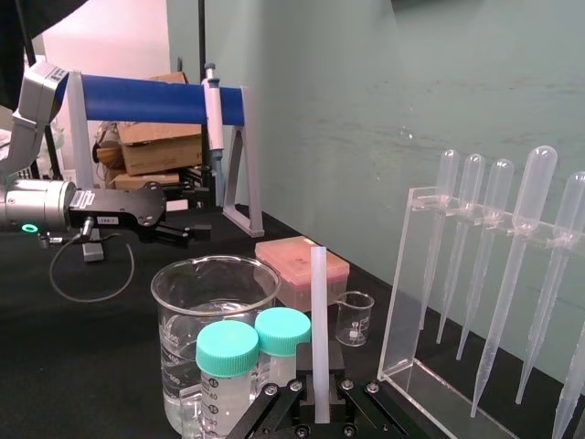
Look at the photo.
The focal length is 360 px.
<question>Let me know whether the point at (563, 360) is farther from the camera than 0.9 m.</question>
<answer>No.</answer>
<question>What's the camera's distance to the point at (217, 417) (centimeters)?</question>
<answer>20.0 cm.</answer>
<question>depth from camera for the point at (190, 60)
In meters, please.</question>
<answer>2.050 m.</answer>
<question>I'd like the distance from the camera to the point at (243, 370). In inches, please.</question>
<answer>7.5 in.</answer>
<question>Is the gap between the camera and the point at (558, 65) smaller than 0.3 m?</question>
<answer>No.</answer>
